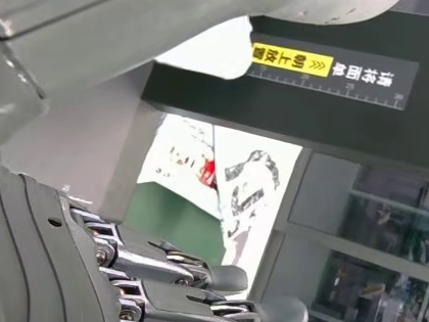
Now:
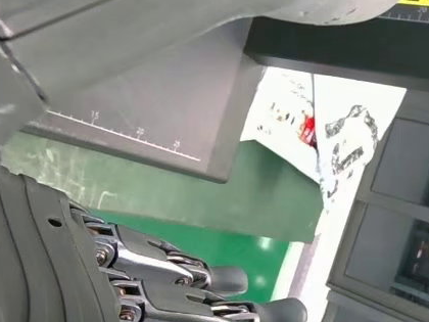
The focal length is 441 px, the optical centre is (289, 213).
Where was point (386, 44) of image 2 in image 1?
[273, 104]
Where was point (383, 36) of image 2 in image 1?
[271, 96]
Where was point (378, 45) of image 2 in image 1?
[266, 104]
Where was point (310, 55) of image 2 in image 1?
[204, 108]
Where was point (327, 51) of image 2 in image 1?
[220, 106]
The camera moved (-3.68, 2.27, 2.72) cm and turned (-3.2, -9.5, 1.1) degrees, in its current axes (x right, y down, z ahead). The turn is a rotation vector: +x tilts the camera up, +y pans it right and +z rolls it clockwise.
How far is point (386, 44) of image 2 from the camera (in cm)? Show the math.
Same point in image 1: (273, 104)
Lens distortion: small
Corrected for the turn = (273, 104) rotated by (3.2, 9.5, -1.1) degrees = (344, 76)
Disparity in x = 344 − 386 = -42 px
Pixels from centre = 344 − 289 = 55 px
Depth = (focal length × move right − pixels from centre × move ahead) ÷ disparity = (441 × (-3.68) − 55 × 2.72) ÷ (-42) = (-1622.88 − 149.6) ÷ (-42) = -1772.48 ÷ (-42) = 42.2 cm
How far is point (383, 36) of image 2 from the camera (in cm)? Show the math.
Same point in image 1: (271, 96)
Lens distortion: small
Corrected for the turn = (271, 96) rotated by (3.2, 9.5, -1.1) degrees = (342, 68)
Disparity in x = 342 − 383 = -41 px
Pixels from centre = 342 − 289 = 53 px
Depth = (focal length × move right − pixels from centre × move ahead) ÷ disparity = (441 × (-3.68) − 53 × 2.72) ÷ (-41) = (-1622.88 − 144.16) ÷ (-41) = -1767.04 ÷ (-41) = 43.1 cm
